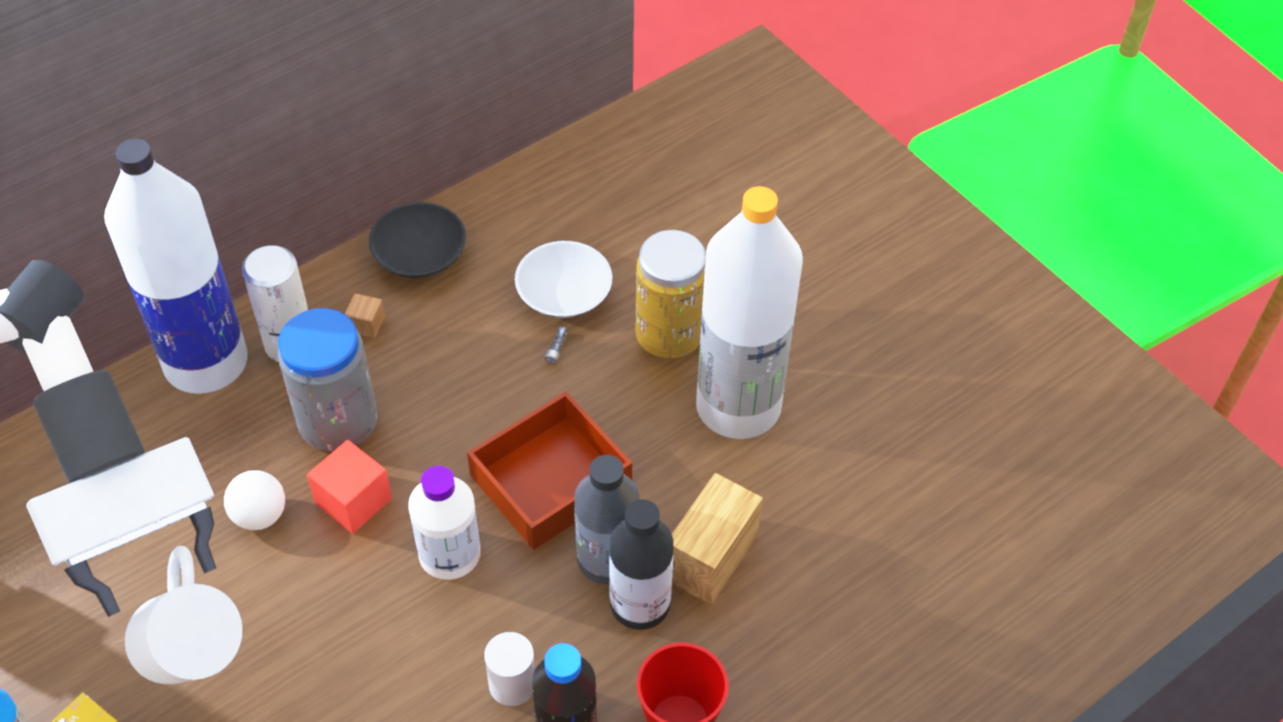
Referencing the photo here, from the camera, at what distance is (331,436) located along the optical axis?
1579 millimetres

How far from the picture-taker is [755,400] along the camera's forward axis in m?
1.57

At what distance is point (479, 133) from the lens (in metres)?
2.24

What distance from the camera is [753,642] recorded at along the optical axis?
148.7 cm

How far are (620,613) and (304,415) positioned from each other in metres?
0.37

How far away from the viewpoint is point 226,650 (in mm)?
1289

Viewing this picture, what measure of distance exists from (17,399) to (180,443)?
31.01 inches

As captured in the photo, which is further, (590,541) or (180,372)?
(180,372)

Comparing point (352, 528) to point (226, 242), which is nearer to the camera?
point (352, 528)

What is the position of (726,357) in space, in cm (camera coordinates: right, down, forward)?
(8.1, -0.3, 152.1)

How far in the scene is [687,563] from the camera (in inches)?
58.08

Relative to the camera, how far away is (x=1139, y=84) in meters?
2.27

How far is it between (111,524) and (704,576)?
52.4cm

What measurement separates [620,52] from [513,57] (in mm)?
204

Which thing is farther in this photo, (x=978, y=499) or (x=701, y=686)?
(x=978, y=499)

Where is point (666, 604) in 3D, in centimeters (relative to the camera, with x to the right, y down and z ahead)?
(2.3, 22.5, 148.1)

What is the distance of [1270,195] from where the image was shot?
7.052 ft
